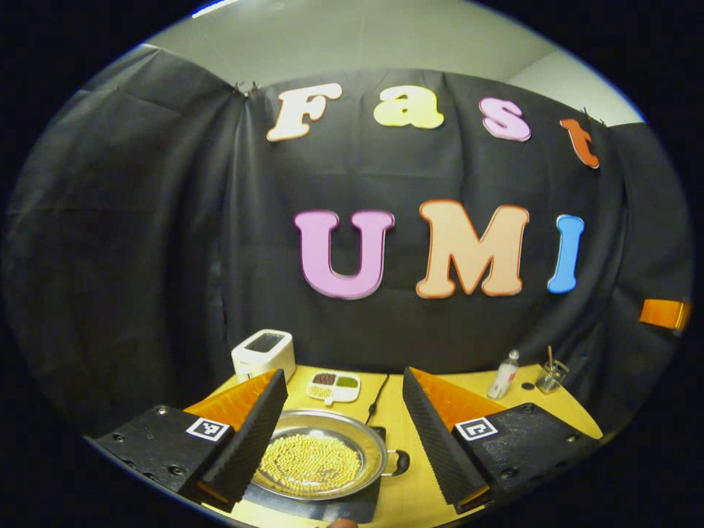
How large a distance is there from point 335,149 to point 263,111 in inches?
16.32

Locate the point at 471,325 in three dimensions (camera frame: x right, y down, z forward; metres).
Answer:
(0.359, 0.208, 0.611)

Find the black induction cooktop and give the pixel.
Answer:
(315, 504)

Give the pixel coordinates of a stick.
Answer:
(550, 356)

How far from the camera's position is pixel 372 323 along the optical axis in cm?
66.2

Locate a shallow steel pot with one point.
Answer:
[320,460]

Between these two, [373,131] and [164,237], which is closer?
[164,237]

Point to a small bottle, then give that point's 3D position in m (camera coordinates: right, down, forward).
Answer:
(503, 374), at (0.413, 0.335, 0.468)

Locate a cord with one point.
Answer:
(373, 405)

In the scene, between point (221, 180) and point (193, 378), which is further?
point (221, 180)

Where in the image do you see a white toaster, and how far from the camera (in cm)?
[263, 353], 52.7 cm

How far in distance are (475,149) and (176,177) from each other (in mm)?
900

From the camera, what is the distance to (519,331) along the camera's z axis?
23.21 inches

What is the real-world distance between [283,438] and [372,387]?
343mm

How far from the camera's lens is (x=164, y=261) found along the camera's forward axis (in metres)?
0.492

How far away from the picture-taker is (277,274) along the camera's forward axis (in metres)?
0.701

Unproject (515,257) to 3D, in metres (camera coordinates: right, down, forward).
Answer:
(0.470, -0.023, 0.556)

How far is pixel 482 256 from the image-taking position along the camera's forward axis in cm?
57.2

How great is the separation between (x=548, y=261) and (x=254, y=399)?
2.669 ft

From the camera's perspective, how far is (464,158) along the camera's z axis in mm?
563

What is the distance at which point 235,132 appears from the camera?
27.85 inches

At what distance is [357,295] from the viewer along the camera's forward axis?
660 millimetres
